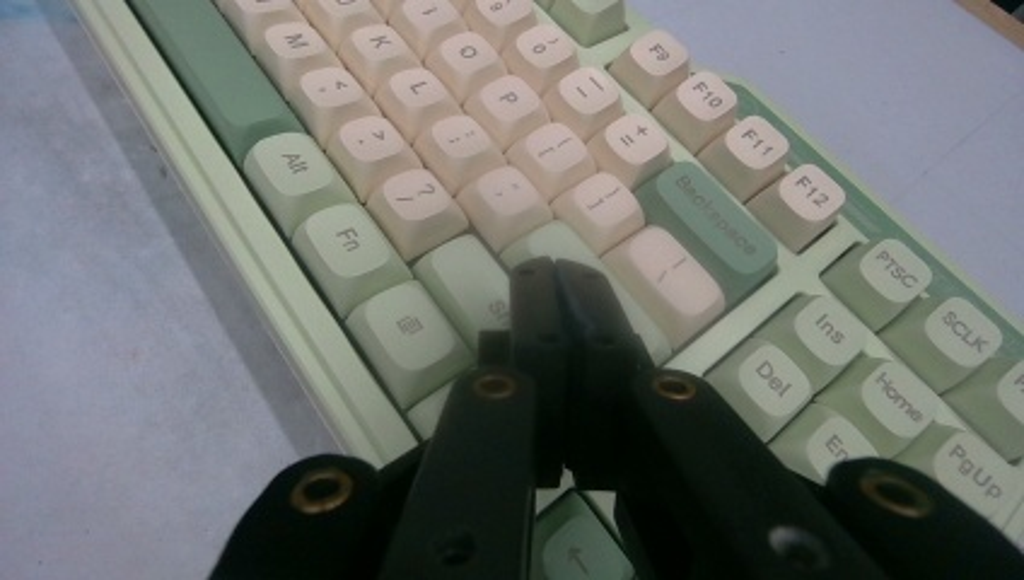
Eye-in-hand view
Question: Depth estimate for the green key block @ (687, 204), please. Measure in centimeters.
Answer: 12.7 cm

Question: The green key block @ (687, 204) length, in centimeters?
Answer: 3.5 cm

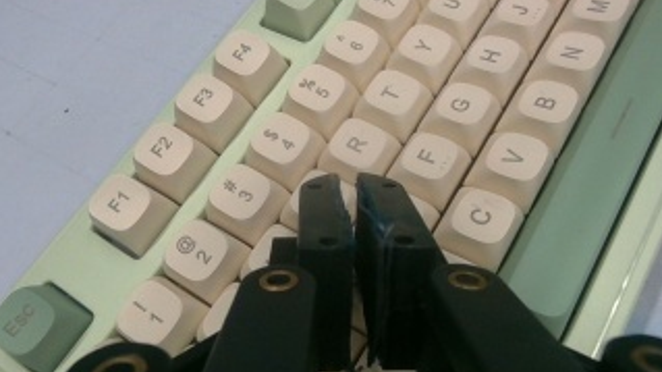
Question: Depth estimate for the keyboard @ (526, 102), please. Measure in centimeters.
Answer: 11.8 cm

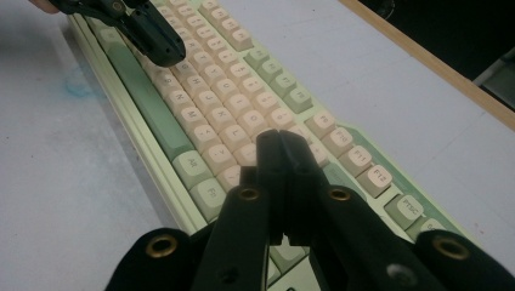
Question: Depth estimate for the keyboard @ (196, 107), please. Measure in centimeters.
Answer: 20.1 cm

